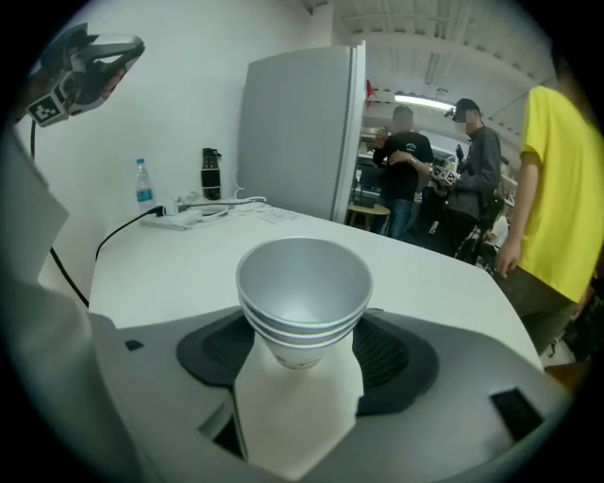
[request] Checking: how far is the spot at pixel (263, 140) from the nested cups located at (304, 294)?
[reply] 69.4 centimeters
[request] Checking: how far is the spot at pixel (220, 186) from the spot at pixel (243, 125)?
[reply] 32.3 centimeters
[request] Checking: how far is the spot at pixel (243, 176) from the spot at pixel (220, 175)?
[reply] 12.8 centimeters
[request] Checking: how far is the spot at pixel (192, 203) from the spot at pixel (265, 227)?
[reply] 31.6 centimeters
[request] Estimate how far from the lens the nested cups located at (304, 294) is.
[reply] 10.6 centimeters
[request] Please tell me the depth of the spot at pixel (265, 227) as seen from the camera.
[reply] 39.4 centimeters
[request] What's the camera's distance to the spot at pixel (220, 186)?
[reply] 62.9 centimeters
